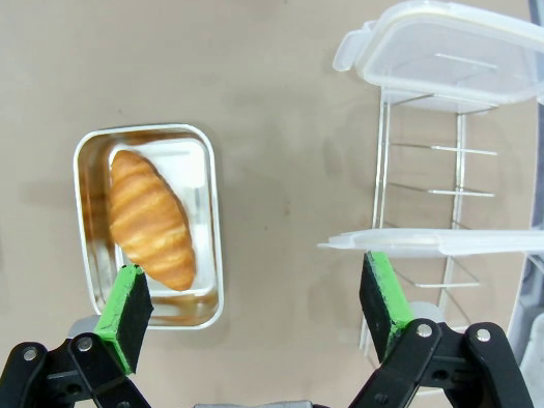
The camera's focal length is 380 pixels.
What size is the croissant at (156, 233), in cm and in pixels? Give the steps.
Physical size ≈ 13.0 cm
Edge pixels: (111, 173), (192, 281)
Apparent size = sqrt((192 - 111)^2 + (281 - 173)^2) = 135 px
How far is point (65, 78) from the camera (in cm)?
35.8
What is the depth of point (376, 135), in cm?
35.8
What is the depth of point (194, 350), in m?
0.387
